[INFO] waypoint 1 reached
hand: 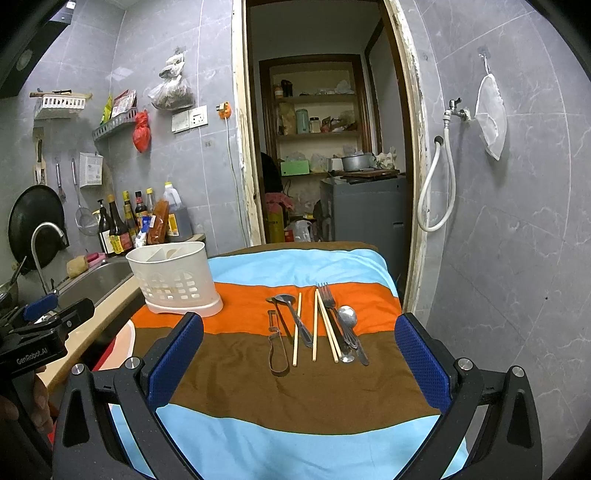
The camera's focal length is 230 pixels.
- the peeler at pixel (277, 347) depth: 31 cm.
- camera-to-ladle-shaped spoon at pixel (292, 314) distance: 39 cm.
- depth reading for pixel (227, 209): 90 cm.
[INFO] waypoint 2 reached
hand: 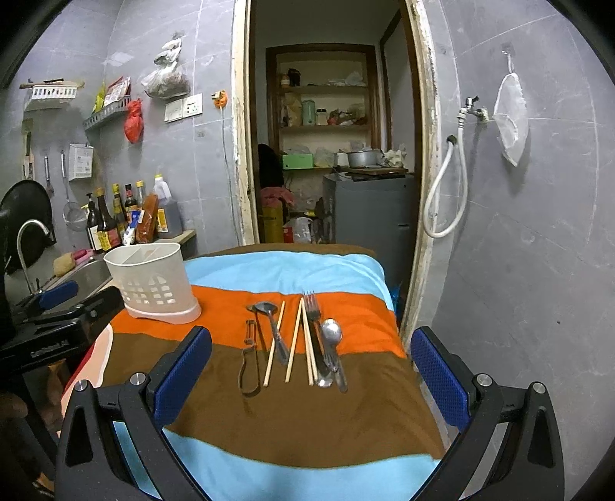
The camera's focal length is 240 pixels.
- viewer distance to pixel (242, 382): 26 cm.
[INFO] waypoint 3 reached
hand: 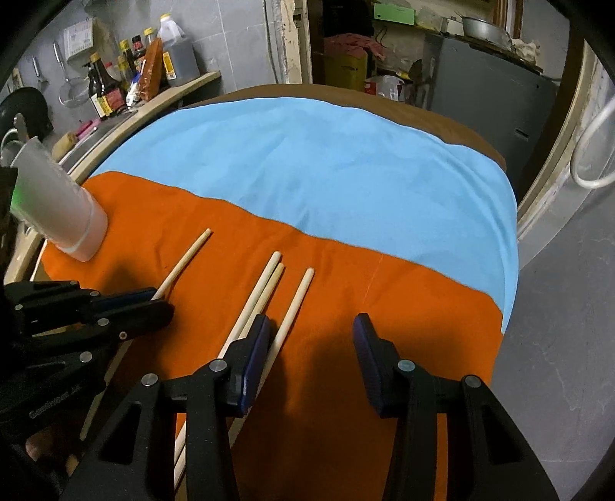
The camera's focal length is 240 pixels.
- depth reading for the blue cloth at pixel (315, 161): 17 cm.
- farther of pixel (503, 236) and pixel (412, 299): Pixel (503, 236).
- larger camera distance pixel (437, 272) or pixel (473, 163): Pixel (473, 163).
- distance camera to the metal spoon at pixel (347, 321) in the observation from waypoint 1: 35 cm.
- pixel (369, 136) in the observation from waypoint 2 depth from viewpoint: 183 cm.
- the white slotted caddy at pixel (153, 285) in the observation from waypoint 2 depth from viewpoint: 32 cm.
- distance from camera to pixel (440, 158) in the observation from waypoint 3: 17 cm.
